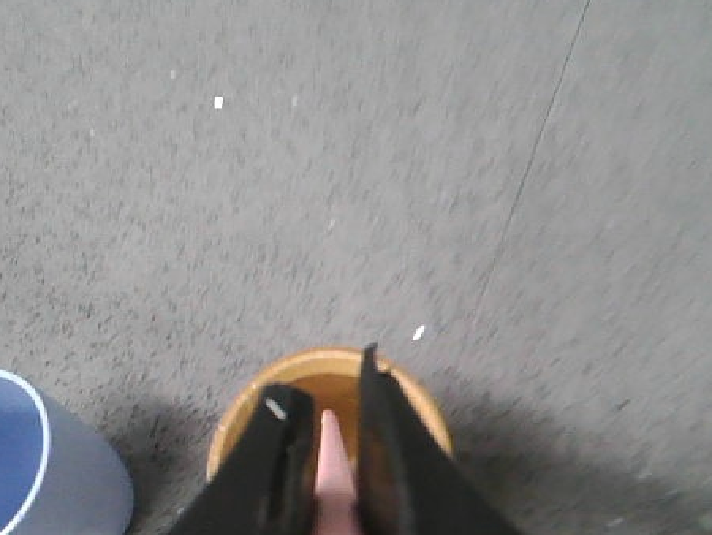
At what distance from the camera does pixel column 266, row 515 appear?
7.9 cm.
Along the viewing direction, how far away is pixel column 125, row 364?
Roughly 43.5 cm from the viewpoint.
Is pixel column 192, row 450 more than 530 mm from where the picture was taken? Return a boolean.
false
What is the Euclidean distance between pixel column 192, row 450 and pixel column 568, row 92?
That's roughly 28.9 cm.
